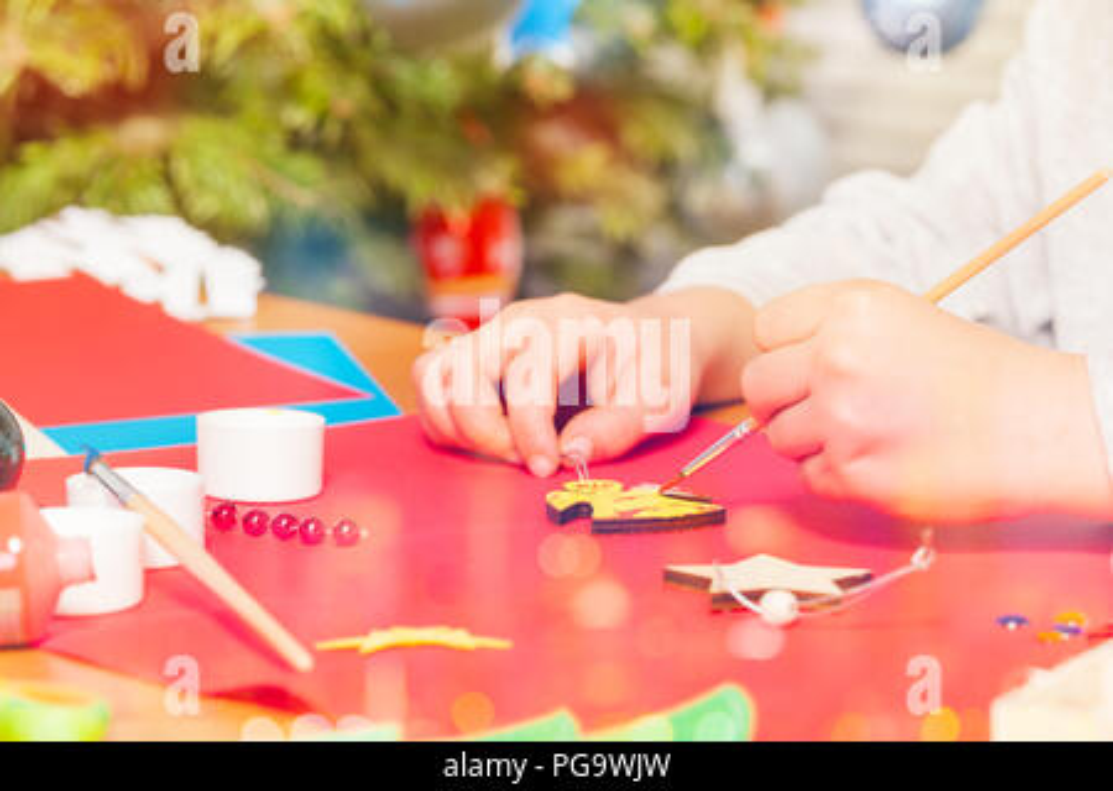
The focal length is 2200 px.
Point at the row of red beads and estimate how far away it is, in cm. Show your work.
Pixel: (283, 525)
Edges: (208, 515), (362, 537)
Apparent span = √((362 − 208)² + (537 − 515)²) = 156 px
True span ≈ 6.0 cm
Distance from the camera = focal length × true span ÷ apparent span = 2200 × 6.0 ÷ 156 = 84.6 cm
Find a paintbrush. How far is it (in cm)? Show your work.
Pixel: (201, 564)
Edges: (87, 456), (312, 668)
Apparent span = √((312 − 87)² + (668 − 456)²) = 309 px
True span ≈ 10.4 cm
Distance from the camera = focal length × true span ÷ apparent span = 2200 × 10.4 ÷ 309 = 74.0 cm
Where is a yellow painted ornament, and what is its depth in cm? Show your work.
Pixel: (629, 507)
Edges: (545, 500), (725, 515)
Apparent span = √((725 − 545)² + (515 − 500)²) = 181 px
True span ≈ 7.2 cm
Distance from the camera = focal length × true span ÷ apparent span = 2200 × 7.2 ÷ 181 = 87.5 cm
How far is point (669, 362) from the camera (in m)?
1.040
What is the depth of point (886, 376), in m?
0.821
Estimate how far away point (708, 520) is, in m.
0.869
